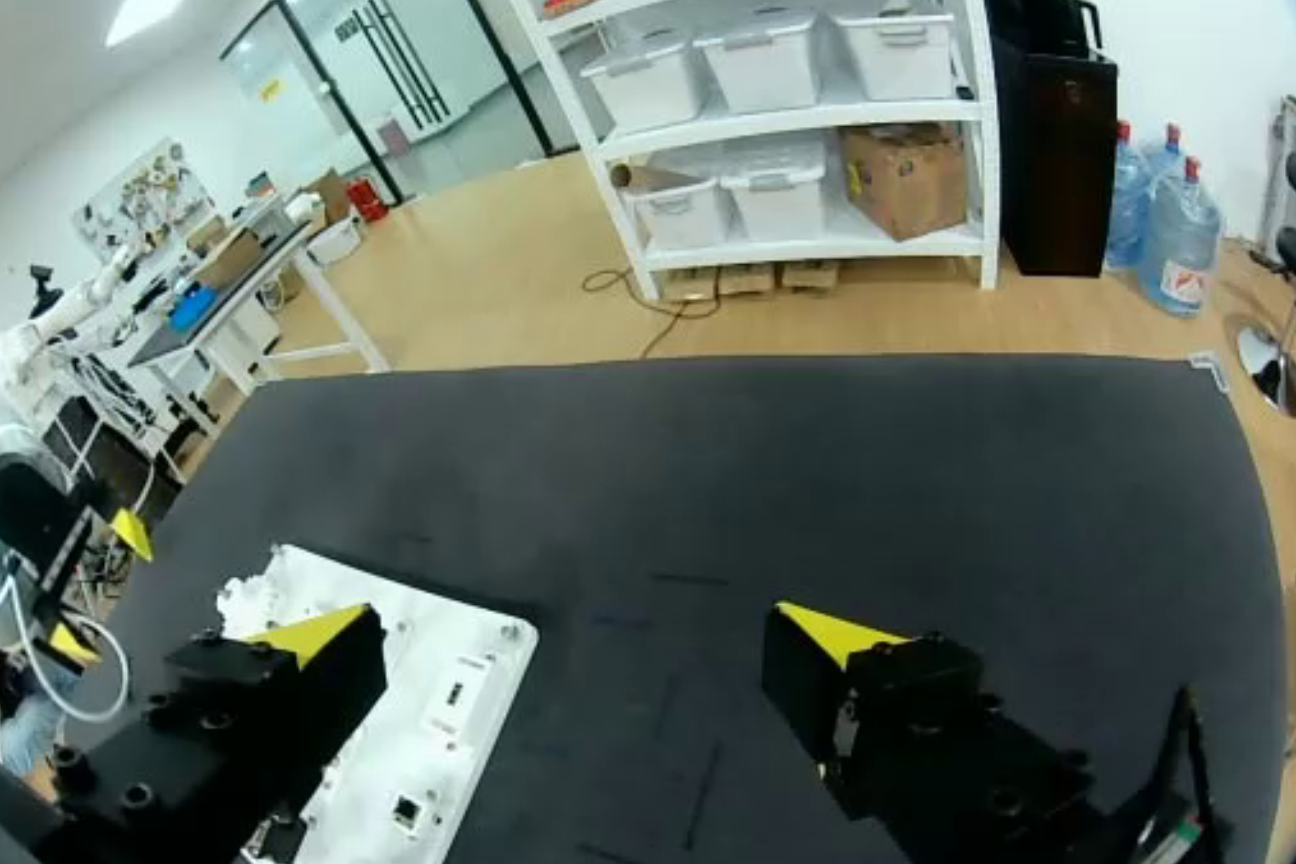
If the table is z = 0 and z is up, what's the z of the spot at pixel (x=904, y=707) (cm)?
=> 17.6
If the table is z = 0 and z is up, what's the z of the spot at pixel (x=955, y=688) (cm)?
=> 17.4
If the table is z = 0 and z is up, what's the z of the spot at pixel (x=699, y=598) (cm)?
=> 0.0
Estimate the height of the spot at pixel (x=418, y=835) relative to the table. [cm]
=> 1.6
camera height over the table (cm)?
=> 26.9
